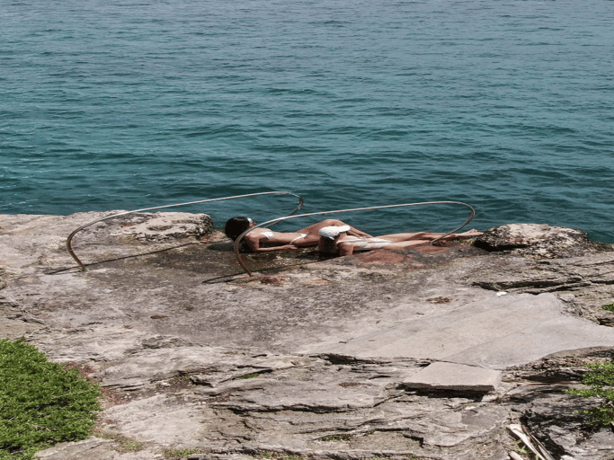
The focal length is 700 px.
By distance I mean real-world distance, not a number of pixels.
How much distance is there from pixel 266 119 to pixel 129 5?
33.5 m

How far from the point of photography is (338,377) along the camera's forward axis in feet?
21.7

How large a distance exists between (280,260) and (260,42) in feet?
106

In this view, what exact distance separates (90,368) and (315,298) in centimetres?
310

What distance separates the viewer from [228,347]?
25.5 ft

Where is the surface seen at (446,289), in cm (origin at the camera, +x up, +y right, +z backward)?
(-79, 184, -922)

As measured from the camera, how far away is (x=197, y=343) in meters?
7.91

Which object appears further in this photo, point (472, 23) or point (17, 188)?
point (472, 23)

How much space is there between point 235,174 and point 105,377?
1505 centimetres

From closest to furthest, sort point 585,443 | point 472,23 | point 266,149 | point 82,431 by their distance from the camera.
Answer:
point 585,443
point 82,431
point 266,149
point 472,23

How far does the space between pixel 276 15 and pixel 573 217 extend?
3827 centimetres

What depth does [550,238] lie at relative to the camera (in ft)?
36.9

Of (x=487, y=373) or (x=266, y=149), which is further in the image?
(x=266, y=149)

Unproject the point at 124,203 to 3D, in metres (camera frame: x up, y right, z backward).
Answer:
(0.73, -5.00, -19.22)

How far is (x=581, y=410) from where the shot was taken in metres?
5.30

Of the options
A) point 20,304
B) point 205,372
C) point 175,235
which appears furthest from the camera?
point 175,235

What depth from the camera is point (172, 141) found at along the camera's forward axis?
2495 centimetres

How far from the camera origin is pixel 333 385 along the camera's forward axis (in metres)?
6.41

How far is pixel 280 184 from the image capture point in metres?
20.9

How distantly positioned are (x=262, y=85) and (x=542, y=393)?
27.9 m

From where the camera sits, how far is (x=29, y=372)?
268 inches

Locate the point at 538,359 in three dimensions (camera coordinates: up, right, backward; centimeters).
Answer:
(-120, 214, -643)

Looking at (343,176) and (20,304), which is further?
(343,176)
